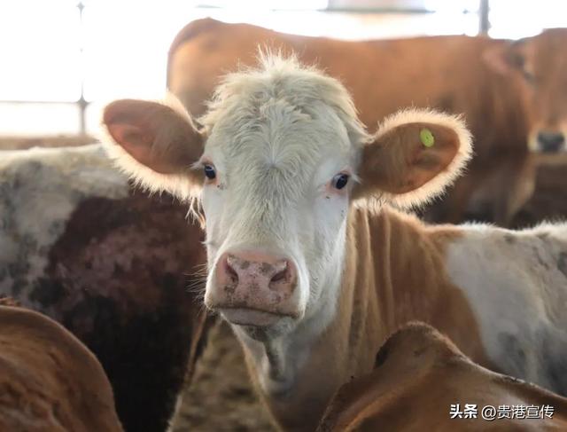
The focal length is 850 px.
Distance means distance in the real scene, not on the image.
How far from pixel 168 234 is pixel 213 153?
0.72 meters

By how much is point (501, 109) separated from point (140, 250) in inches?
104

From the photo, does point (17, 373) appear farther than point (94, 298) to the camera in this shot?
No

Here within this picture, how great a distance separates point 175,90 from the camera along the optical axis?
174 inches

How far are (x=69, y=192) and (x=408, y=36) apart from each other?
2757mm

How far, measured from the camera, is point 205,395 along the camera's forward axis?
3.21 meters

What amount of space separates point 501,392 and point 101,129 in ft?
3.91

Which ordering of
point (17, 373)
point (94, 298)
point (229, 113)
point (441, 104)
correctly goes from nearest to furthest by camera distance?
1. point (17, 373)
2. point (229, 113)
3. point (94, 298)
4. point (441, 104)

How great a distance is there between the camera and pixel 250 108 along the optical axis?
6.08 feet

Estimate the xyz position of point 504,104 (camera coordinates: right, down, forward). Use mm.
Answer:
(1164, -588, 4492)

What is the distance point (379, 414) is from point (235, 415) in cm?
184

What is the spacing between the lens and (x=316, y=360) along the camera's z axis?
1.92 metres

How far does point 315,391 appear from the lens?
1.92 meters

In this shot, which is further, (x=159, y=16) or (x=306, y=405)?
(x=159, y=16)

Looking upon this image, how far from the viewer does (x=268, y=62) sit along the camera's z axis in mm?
2074

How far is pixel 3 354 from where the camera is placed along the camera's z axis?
1.37m

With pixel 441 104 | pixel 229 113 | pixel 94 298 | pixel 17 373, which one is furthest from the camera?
pixel 441 104

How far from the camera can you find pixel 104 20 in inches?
196

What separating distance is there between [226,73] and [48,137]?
966 mm

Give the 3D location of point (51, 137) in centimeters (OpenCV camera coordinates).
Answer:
(-116, -39, 427)

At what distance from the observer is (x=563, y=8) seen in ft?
17.7

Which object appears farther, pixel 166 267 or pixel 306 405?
pixel 166 267

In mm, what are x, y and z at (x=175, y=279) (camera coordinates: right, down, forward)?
(-315, 187, 2498)
